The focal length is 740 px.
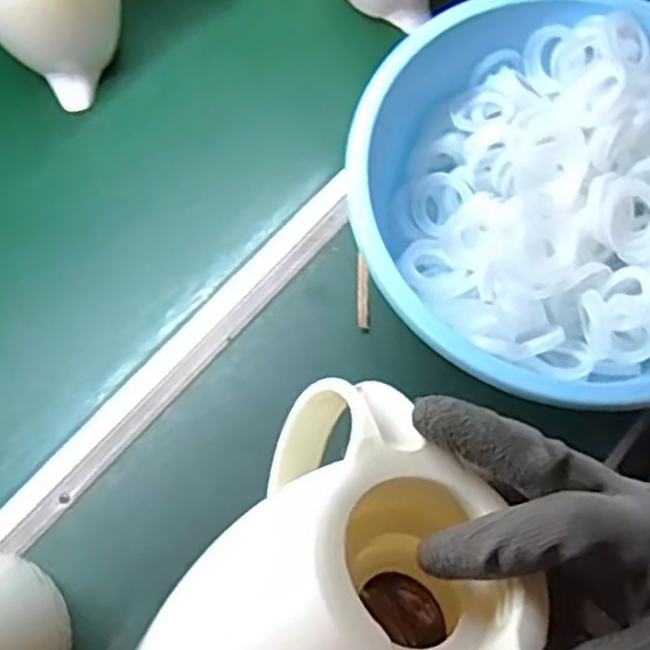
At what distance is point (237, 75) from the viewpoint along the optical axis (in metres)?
0.84

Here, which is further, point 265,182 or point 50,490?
point 265,182

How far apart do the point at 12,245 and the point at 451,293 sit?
481 millimetres

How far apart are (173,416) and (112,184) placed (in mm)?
318

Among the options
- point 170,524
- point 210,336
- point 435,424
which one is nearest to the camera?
point 435,424

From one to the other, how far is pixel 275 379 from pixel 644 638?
0.47 metres

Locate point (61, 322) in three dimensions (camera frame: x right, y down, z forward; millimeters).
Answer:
(-290, -2, 835)

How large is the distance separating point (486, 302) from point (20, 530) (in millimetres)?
435

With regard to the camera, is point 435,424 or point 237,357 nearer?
point 435,424

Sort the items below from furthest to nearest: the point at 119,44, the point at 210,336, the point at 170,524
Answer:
the point at 119,44 → the point at 210,336 → the point at 170,524

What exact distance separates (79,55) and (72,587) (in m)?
0.50

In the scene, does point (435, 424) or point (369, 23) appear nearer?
point (435, 424)

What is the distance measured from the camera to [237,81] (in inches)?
33.23

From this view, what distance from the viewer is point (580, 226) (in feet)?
2.02

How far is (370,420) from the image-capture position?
0.916 ft

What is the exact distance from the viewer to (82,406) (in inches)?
32.30

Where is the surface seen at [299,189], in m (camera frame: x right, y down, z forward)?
(-0.029, -0.159, 0.884)

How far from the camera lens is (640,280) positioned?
0.61 meters

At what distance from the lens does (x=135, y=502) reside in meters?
0.63

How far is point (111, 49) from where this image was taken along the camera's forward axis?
77.9 cm

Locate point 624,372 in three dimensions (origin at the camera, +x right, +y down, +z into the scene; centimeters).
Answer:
(25.7, 4.1, 62.4)

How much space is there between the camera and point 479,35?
2.328ft

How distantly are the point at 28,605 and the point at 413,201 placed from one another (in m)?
0.47
